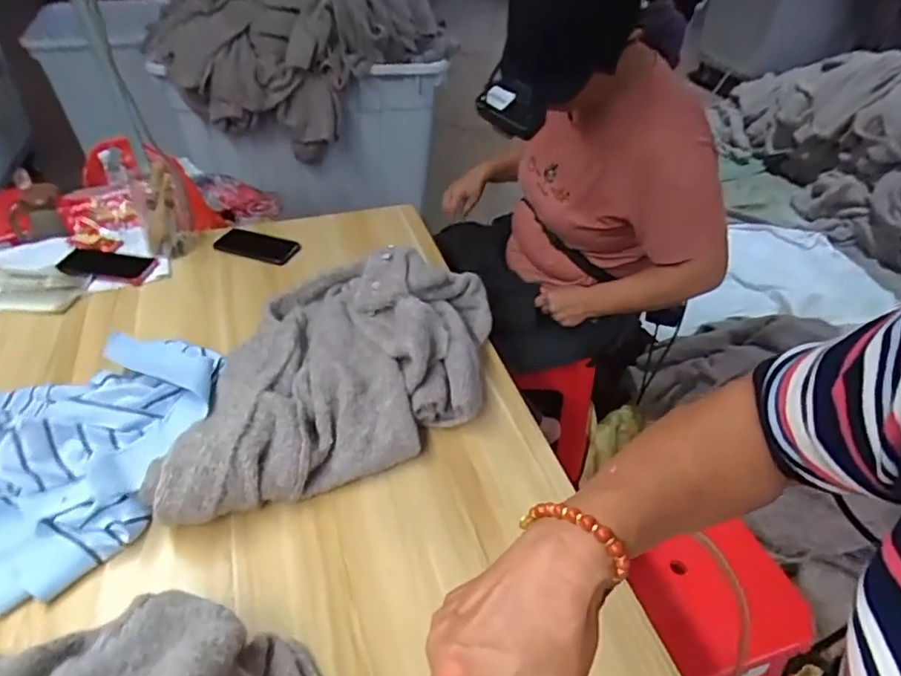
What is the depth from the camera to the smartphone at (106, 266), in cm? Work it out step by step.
Edges: (61, 259), (151, 271)
True size across the line of sight ≈ 16.8 cm
Size in pixels = √((151 − 61)² + (271 − 259)²) = 91 px
Focal length ≈ 570 px
Distance from the camera = focal length × true size ÷ size in pixels = 570 × 16.8 ÷ 91 = 105.2 cm
